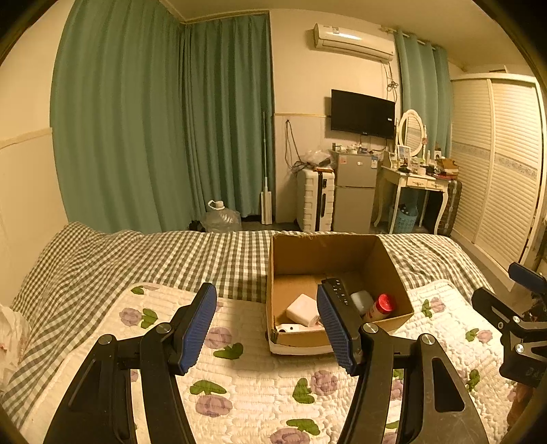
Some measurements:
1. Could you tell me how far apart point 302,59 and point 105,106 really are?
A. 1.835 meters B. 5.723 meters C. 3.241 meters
A. 1.835 meters
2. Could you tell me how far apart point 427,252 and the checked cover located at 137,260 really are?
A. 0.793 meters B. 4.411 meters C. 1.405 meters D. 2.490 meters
A. 0.793 meters
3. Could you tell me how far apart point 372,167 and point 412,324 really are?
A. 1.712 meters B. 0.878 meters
A. 1.712 meters
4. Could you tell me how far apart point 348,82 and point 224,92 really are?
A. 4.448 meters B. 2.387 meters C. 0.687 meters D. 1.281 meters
D. 1.281 meters
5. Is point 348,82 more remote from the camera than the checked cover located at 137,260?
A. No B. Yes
B. Yes
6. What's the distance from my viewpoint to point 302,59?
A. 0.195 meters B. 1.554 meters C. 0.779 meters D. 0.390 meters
B. 1.554 meters
